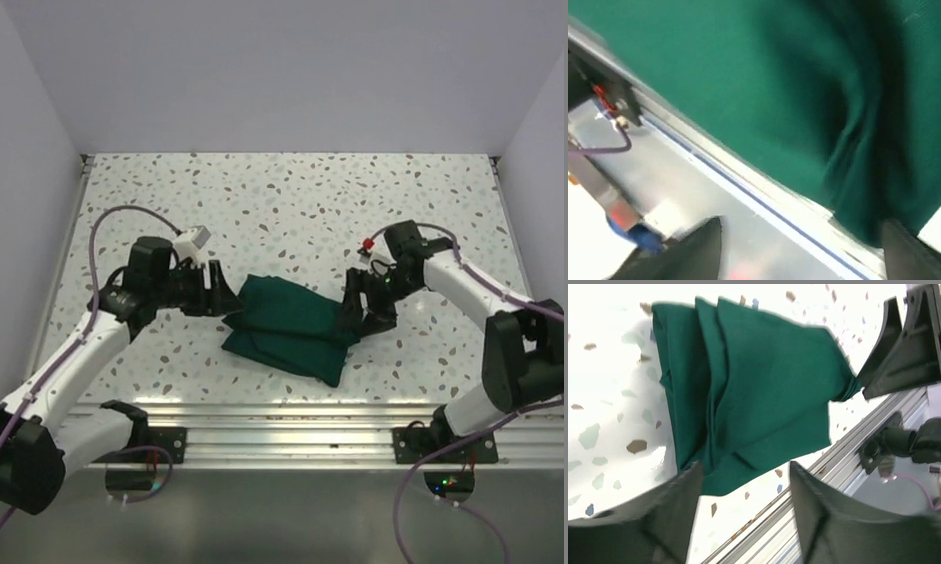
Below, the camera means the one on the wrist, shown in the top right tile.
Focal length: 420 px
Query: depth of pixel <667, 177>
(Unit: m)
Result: About 0.612 m from the camera.
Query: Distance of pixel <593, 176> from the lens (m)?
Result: It's roughly 0.943 m from the lens.
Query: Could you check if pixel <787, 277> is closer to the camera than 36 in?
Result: Yes
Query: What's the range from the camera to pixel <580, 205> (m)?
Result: Its depth is about 2.720 m.
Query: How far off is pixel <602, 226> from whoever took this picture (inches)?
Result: Somewhere near 102.0 in.
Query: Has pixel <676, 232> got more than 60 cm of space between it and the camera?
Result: Yes
